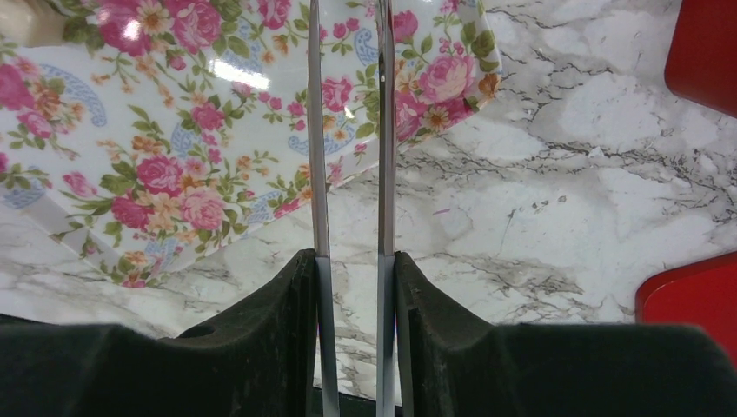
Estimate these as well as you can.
Question: How much more distant than point (482,327) is point (540,217)?
Answer: 7.6 inches

Question: How much more distant than point (243,383) is point (534,36)?
Answer: 5.6 inches

Question: How much more distant than point (531,175) is point (517,261)?
Answer: 1.6 inches

Question: How far back from the lens is point (349,244)?
Answer: 11.0 inches

Question: Not the pixel distance, the real one: how far is point (349,244) from point (531,175)?
Answer: 5.3 inches

